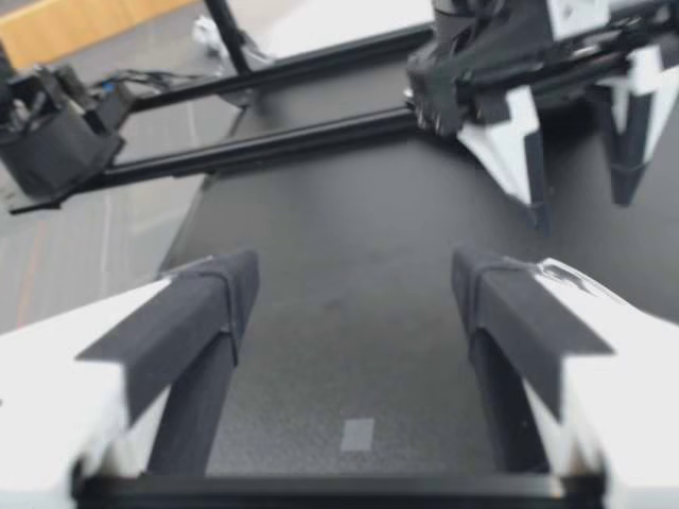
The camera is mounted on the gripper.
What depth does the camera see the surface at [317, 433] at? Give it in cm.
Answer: 40.6
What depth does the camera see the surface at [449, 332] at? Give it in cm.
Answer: 43.4
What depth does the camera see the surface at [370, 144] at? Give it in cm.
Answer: 64.3
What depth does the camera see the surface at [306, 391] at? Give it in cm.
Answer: 43.4
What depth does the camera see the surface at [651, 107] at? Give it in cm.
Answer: 32.6
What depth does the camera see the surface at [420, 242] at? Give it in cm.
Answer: 51.0
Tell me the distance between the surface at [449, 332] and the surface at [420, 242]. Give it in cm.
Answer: 9.8
